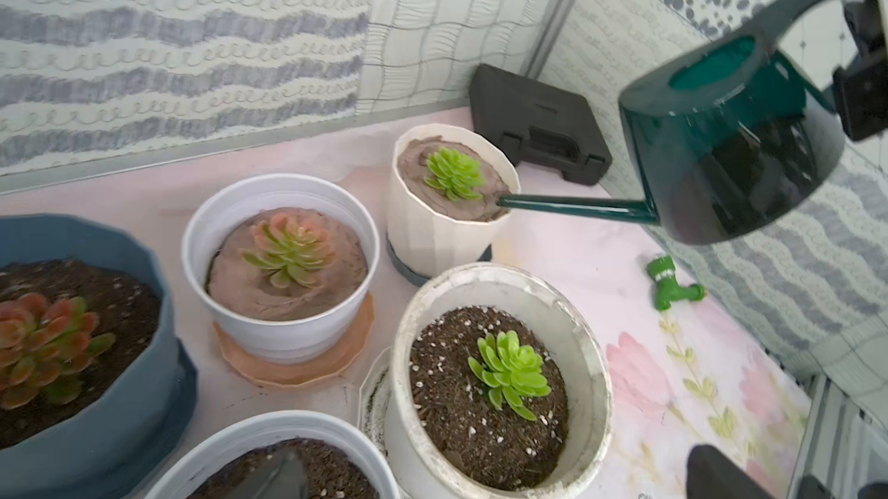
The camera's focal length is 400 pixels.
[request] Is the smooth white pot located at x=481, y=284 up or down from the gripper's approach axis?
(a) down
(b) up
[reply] (a) down
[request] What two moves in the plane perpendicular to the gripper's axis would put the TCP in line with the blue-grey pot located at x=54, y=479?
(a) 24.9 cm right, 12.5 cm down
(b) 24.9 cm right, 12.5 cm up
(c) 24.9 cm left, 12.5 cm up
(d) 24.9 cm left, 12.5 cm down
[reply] (d) 24.9 cm left, 12.5 cm down
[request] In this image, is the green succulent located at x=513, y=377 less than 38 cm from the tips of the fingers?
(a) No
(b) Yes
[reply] (b) Yes
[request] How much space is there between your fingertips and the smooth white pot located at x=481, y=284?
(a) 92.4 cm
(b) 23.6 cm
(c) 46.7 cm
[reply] (b) 23.6 cm
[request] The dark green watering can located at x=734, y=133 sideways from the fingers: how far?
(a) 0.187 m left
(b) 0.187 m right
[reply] (b) 0.187 m right
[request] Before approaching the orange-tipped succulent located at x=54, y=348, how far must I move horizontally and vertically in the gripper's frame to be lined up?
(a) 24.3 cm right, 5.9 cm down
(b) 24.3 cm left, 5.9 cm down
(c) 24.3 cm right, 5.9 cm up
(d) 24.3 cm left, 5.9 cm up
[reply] (b) 24.3 cm left, 5.9 cm down
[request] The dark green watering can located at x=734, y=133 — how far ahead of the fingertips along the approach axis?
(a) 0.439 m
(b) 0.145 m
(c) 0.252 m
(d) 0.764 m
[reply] (c) 0.252 m
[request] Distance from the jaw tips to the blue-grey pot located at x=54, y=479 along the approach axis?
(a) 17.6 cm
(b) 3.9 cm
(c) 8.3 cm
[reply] (c) 8.3 cm
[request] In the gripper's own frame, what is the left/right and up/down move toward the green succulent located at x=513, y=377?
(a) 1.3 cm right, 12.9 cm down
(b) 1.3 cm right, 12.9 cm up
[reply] (a) 1.3 cm right, 12.9 cm down
